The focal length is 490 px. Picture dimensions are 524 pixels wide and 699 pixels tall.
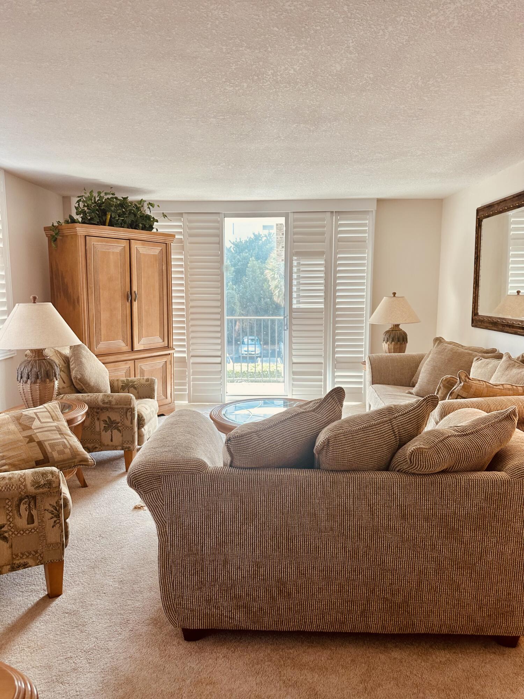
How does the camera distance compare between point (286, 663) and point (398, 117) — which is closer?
point (286, 663)

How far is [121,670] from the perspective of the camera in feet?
5.48

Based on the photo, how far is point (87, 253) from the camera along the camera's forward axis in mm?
4391

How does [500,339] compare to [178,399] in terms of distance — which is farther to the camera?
[178,399]

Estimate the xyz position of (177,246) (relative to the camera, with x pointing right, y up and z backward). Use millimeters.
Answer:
(-970, 1187, -5609)

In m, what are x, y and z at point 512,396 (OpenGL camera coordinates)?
(1.34, -0.25, -2.61)

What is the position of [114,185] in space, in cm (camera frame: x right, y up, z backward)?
(-143, 158, -469)

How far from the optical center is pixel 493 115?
2.72 meters

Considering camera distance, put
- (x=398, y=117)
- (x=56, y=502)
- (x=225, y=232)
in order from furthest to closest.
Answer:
(x=225, y=232) → (x=398, y=117) → (x=56, y=502)

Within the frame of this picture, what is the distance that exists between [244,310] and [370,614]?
4455 millimetres

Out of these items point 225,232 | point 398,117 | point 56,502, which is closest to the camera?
point 56,502

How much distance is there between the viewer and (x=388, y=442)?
5.72 ft

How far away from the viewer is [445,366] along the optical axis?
3801 millimetres

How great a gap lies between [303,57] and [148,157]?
1.90 m

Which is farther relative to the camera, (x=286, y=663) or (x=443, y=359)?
(x=443, y=359)

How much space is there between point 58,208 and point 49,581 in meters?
4.32

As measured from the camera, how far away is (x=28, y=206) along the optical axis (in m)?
4.57

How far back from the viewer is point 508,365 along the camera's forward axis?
306 centimetres

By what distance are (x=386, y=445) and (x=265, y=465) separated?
0.44 m

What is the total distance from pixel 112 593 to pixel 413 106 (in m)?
2.80

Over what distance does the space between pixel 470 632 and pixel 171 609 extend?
107 cm

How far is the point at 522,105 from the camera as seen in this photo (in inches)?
102

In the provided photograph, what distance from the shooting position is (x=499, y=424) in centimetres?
175
